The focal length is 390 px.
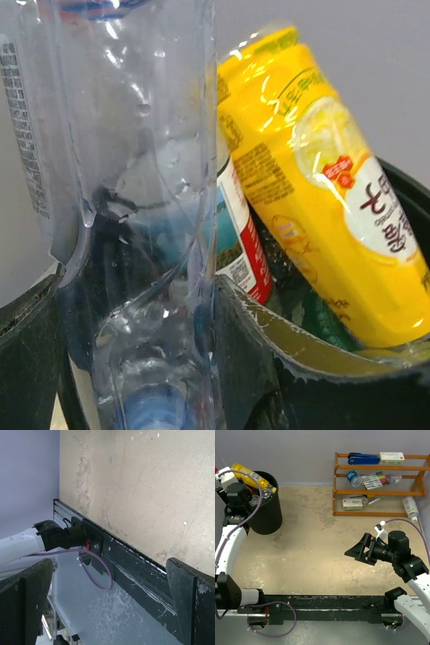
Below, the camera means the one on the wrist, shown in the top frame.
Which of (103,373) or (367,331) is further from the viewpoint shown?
(367,331)

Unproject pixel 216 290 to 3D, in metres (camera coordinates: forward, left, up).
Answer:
(0.132, 0.000, -0.026)

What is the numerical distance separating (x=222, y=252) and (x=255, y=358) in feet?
0.367

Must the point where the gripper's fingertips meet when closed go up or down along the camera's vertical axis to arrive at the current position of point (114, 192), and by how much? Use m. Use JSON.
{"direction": "up", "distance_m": 0.032}

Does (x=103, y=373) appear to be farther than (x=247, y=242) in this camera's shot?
No

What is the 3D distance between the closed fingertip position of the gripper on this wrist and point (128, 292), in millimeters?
22

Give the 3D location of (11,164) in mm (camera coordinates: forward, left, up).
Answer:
(323, 182, 46)

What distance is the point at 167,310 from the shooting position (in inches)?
5.07

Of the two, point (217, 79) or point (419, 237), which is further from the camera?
point (419, 237)

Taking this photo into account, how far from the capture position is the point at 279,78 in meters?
0.190

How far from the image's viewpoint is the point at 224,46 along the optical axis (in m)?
0.477

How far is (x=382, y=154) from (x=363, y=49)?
0.123 m

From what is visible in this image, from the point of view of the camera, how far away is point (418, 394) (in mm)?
40

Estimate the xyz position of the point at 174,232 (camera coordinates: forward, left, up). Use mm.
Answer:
(123, 13, -6)

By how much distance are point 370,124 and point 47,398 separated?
0.439 m

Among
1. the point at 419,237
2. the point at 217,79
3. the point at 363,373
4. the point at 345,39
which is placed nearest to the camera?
the point at 363,373

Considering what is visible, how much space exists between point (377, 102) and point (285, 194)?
0.295 metres

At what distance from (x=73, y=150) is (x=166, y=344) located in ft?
0.237

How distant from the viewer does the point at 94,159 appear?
10.9 cm

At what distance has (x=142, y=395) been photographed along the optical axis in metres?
0.132

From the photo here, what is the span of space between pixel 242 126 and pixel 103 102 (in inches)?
4.01

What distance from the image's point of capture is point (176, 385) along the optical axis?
135mm

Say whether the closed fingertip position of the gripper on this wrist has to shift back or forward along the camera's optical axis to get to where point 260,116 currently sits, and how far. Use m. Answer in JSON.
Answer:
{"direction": "forward", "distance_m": 0.046}

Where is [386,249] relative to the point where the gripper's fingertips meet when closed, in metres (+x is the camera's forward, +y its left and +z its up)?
(0.053, -0.110, 0.009)

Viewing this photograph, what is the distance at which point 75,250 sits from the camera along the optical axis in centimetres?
11.7

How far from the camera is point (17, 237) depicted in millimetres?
376

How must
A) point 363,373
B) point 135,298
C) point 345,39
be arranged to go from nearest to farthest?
point 363,373 → point 135,298 → point 345,39
